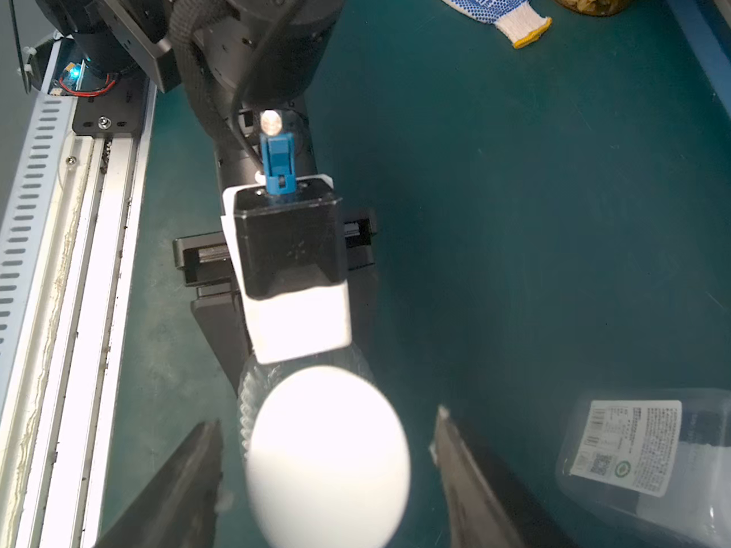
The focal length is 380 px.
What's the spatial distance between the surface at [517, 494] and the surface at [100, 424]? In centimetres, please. 35.6
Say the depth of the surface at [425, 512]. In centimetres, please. 34.5
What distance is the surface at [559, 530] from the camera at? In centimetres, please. 7.2
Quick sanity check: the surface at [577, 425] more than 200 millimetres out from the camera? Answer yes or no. yes
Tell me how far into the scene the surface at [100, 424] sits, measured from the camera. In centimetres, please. 31.6
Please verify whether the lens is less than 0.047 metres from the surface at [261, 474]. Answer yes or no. no
